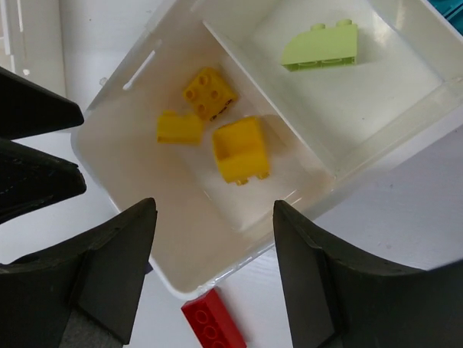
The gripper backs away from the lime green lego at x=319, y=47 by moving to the left.
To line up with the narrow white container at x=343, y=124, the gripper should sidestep right.
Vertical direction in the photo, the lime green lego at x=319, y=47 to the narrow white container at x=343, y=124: down.
